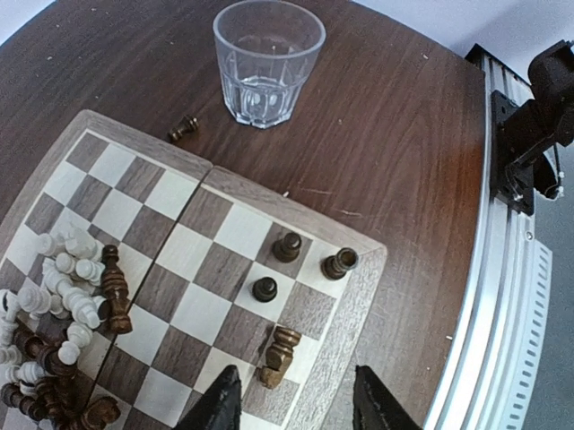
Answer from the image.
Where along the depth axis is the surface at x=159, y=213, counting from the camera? 0.193 m.
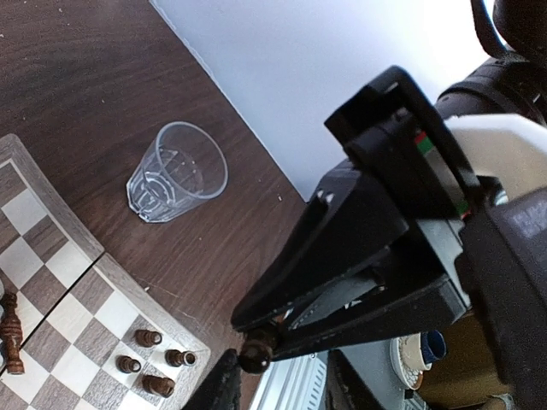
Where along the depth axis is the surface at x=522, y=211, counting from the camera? 0.037 m.
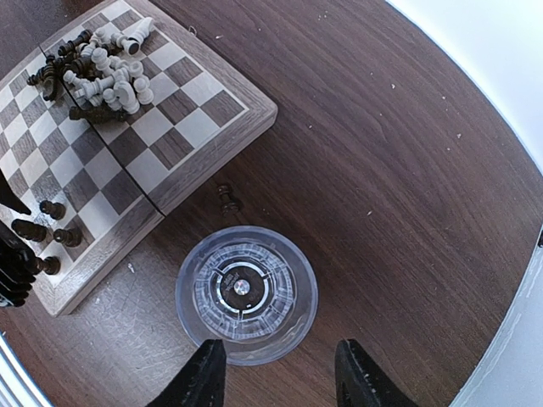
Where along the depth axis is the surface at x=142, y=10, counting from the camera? 0.272 m.
